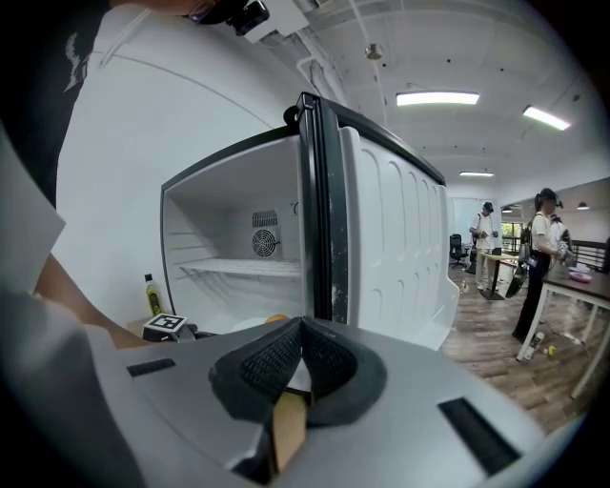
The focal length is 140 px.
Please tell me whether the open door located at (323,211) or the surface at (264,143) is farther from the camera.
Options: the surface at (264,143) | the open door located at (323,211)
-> the surface at (264,143)
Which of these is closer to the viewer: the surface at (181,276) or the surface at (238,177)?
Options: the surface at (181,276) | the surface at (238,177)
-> the surface at (238,177)
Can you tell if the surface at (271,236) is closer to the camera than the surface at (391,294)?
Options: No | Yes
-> No
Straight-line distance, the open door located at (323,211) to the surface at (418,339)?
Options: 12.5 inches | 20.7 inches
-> 12.5 inches
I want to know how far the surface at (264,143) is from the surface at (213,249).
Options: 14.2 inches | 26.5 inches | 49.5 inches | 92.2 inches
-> 14.2 inches
